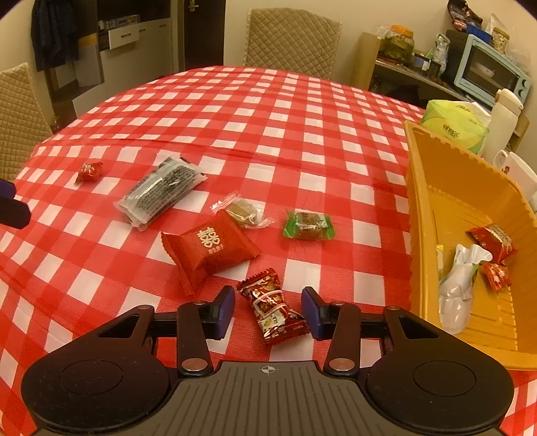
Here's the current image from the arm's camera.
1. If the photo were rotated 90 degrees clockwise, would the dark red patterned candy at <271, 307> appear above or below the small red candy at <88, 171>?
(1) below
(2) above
(1)
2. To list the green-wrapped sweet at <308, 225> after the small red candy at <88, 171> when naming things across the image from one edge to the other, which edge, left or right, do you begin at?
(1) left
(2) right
(1)
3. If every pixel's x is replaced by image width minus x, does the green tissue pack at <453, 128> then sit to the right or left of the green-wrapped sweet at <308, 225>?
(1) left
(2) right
(1)
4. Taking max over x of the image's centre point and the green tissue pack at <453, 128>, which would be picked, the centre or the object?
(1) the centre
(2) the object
(2)
